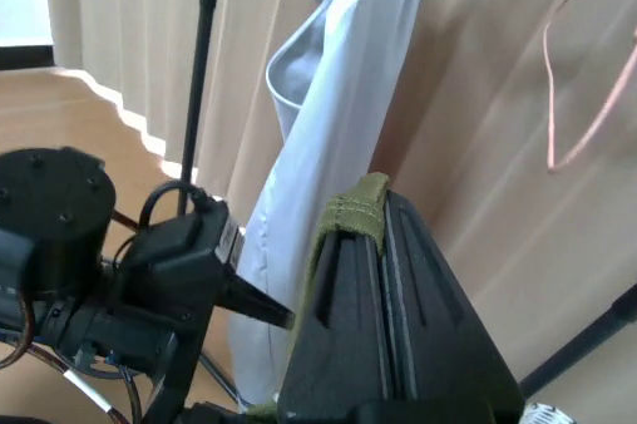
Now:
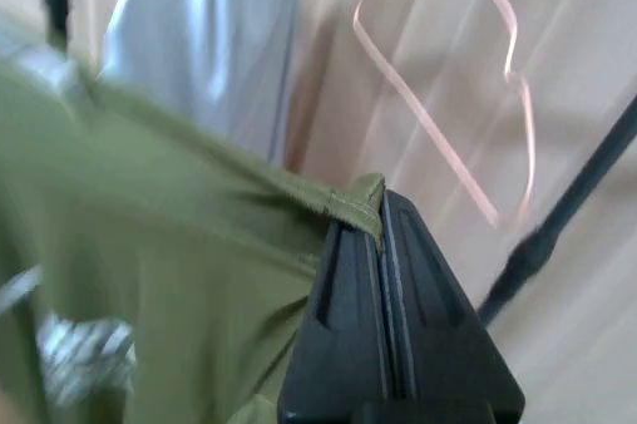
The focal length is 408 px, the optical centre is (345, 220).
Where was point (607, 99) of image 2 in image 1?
out of view
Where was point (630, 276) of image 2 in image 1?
out of view
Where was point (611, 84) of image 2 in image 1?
out of view
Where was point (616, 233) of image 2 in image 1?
out of view
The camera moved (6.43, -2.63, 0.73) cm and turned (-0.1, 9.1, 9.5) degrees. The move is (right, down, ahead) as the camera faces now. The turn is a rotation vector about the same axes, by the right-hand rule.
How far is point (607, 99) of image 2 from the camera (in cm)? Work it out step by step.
Same point in image 1: out of view, so can't triangulate
Estimated depth ≈ 51.7 cm
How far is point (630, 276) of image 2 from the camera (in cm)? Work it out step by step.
Same point in image 1: out of view, so can't triangulate
Estimated depth ≈ 62.9 cm
